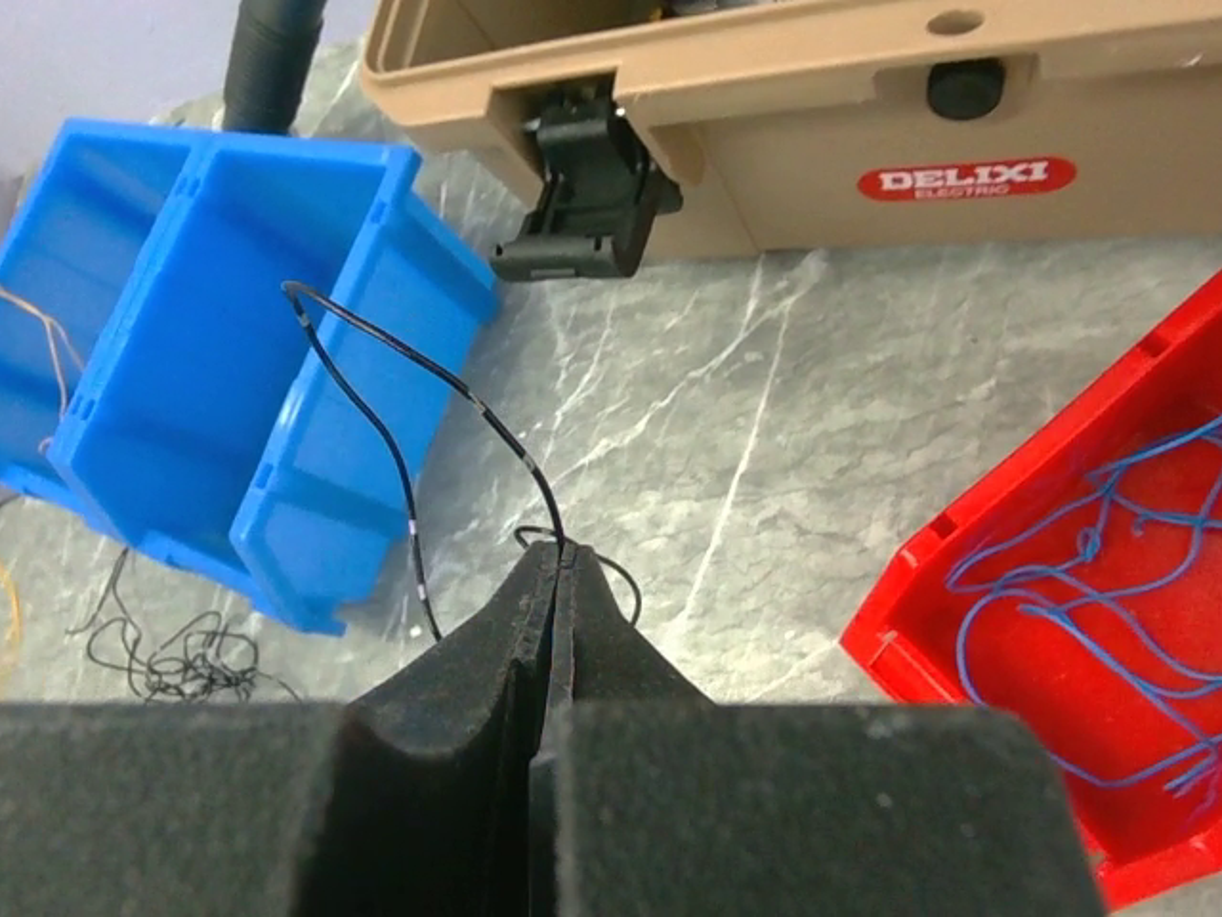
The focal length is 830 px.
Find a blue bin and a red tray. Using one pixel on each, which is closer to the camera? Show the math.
Blue bin: pixel (220, 459), depth ≈ 51.1 cm
Red tray: pixel (1221, 616), depth ≈ 29.9 cm
Depths: 29.9 < 51.1
Closer to the camera: red tray
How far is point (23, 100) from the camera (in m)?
0.721
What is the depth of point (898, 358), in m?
0.382
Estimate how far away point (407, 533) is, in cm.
47.2
